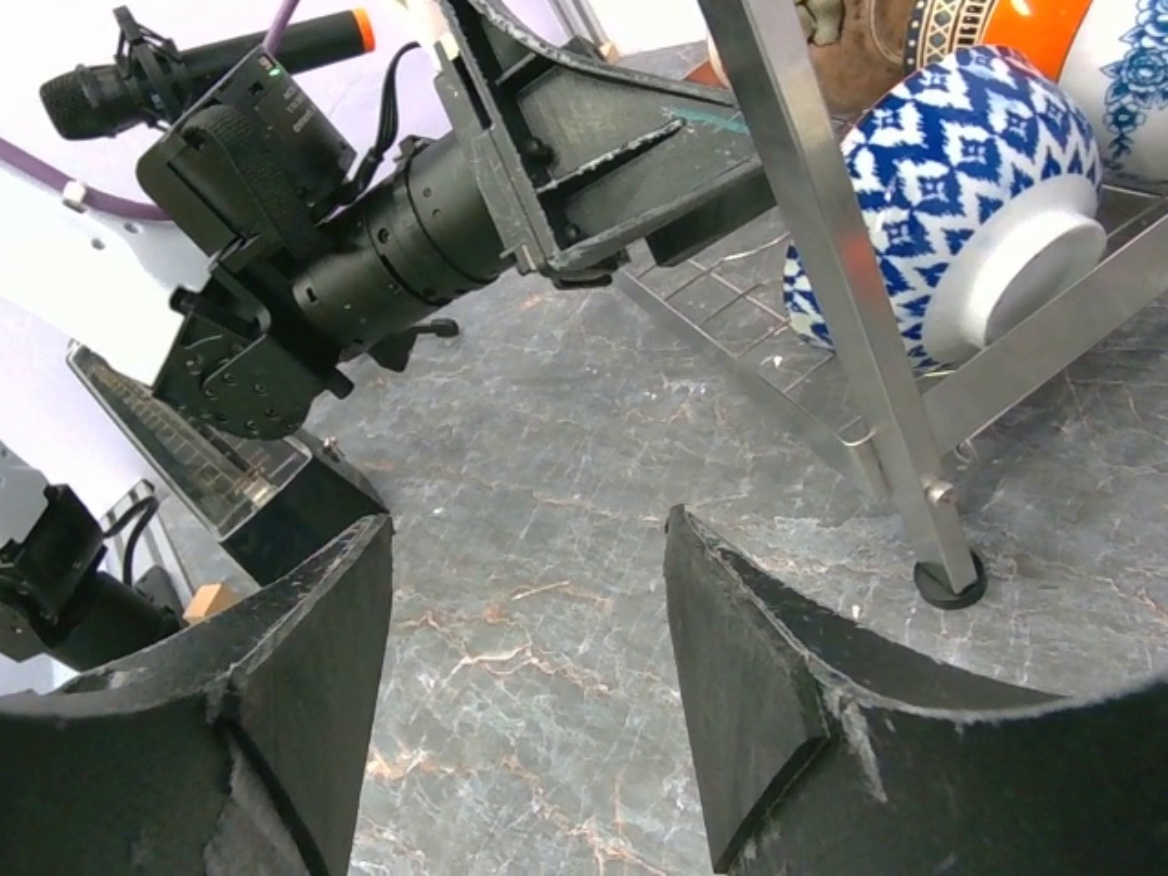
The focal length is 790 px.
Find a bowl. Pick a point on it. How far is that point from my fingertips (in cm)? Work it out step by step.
Where the fingertips would meet: pixel (527, 529), depth ≈ 15.0 cm
Bowl: pixel (973, 150), depth ≈ 23.0 cm
Forward = object depth - fingertip depth = 23.0 - 15.0 = 8.0 cm
Right of the fingertips ≈ 13.0 cm
Down from the fingertips ≈ -10.2 cm
Distance = sqrt(forward^2 + right^2 + down^2) = sqrt(8.0^2 + 13.0^2 + (-10.2)^2) = 18.4 cm
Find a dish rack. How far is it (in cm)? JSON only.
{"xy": [886, 420], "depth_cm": 22.1}
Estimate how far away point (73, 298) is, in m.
0.326
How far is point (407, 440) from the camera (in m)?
0.572
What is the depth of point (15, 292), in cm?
32.5
